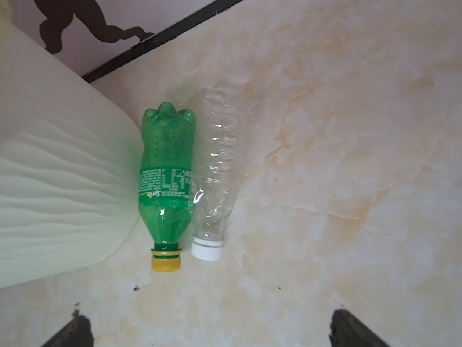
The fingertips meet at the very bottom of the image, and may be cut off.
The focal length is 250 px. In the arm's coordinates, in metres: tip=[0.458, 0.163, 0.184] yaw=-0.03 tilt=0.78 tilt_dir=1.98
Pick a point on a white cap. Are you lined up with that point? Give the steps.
White cap: at (205, 249)
Where the gripper would land, going straight down: (273, 275)
Gap right in the image ≈ -0.059 m
Gap up in the image ≈ 0.024 m
Image right, in the arm's axes = (cos(yaw), sin(yaw)) = (cos(-0.03), sin(-0.03)) = (1.000, -0.030)
Image up, in the arm's axes = (-sin(yaw), cos(yaw)) = (0.030, 1.000)
Move = gap right × image right + gap up × image up = -0.059 × (1.000, -0.030) + 0.024 × (0.030, 1.000) = (-0.058, 0.026) m
Goal = tip + move = (0.458, 0.163) + (-0.058, 0.026) = (0.400, 0.189) m
Distance to move = √((-0.058)² + 0.026²) = 0.064 m
Lined up (within 0.02 m)? 0.064 ≥ 0.02, so no
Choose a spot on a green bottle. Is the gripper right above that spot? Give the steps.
Green bottle: at (168, 126)
Where the gripper would land, going straight down: (273, 275)
Gap right in the image ≈ -0.087 m
Gap up in the image ≈ 0.138 m
Image right, in the arm's axes = (cos(yaw), sin(yaw)) = (cos(-0.03), sin(-0.03)) = (1.000, -0.030)
Image up, in the arm's axes = (-sin(yaw), cos(yaw)) = (0.030, 1.000)
Move = gap right × image right + gap up × image up = -0.087 × (1.000, -0.030) + 0.138 × (0.030, 1.000) = (-0.083, 0.141) m
Goal = tip + move = (0.458, 0.163) + (-0.083, 0.141) = (0.375, 0.304) m
Distance to move = √((-0.083)² + 0.141²) = 0.164 m
Lined up (within 0.02 m)? 0.164 ≥ 0.02, so no
